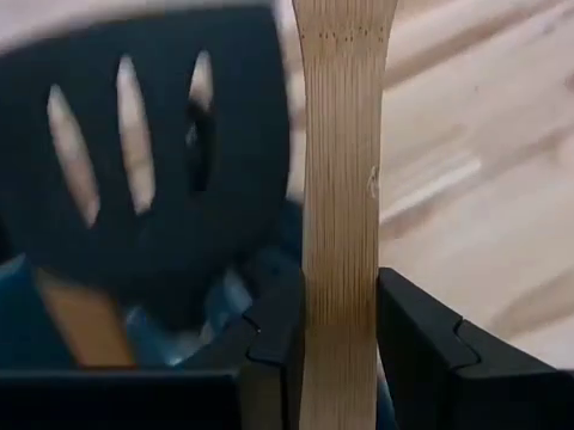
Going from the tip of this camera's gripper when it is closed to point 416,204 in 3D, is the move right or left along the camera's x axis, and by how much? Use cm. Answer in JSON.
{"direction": "right", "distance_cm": 8.5}

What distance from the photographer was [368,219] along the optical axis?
0.297 ft

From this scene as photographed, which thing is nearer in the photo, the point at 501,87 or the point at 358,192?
the point at 358,192

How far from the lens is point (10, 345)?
0.614 feet

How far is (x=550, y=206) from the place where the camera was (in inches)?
11.37

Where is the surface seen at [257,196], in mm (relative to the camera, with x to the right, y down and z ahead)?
(-11, -7, 142)

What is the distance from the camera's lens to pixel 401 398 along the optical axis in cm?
7.4

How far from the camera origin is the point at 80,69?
142 mm

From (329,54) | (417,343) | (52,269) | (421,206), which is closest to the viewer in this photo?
(417,343)

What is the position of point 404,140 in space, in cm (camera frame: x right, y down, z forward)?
(9.3, -5.9, 30.1)

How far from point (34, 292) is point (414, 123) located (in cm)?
27.2

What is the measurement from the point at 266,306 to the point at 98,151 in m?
0.100

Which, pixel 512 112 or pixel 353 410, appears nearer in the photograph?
pixel 353 410

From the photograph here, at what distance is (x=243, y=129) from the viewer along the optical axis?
14.3cm

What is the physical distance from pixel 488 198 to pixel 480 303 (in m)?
0.080

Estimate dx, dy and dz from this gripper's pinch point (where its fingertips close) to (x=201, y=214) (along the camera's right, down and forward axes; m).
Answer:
(-0.045, -0.020, 0.033)

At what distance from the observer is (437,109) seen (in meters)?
0.304

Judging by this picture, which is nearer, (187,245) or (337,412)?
(337,412)

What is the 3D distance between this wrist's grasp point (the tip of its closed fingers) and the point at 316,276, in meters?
0.020

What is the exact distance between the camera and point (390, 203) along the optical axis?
0.294 metres

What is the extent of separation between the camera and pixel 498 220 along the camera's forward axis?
11.35 inches

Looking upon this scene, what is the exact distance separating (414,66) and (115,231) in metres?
0.268

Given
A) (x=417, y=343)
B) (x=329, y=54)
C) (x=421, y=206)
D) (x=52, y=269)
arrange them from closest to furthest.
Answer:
(x=417, y=343), (x=329, y=54), (x=52, y=269), (x=421, y=206)

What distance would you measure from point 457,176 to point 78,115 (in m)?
0.258

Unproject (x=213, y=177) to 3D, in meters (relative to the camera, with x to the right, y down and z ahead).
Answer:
(-0.027, -0.014, 0.142)

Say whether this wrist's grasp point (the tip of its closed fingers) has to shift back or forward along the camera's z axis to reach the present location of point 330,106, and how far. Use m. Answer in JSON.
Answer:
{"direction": "back", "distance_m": 0.021}

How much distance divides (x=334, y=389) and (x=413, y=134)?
0.817ft
